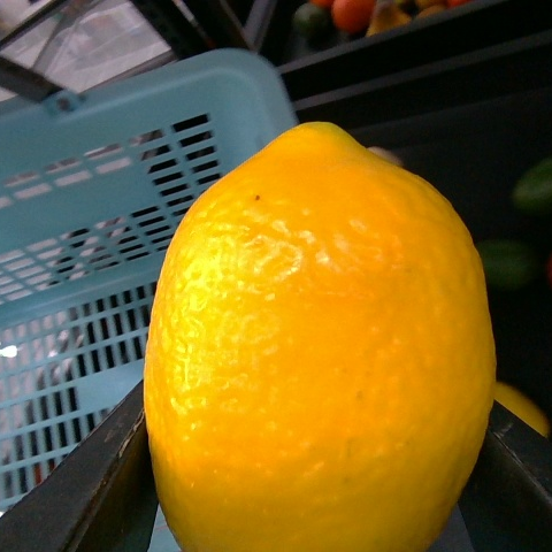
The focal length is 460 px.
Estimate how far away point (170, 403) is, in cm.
6.8
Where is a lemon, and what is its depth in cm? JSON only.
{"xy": [321, 359], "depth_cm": 6.2}
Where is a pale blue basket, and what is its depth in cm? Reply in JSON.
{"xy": [39, 213], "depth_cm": 31.1}
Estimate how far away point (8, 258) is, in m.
0.358
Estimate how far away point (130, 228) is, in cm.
35.6
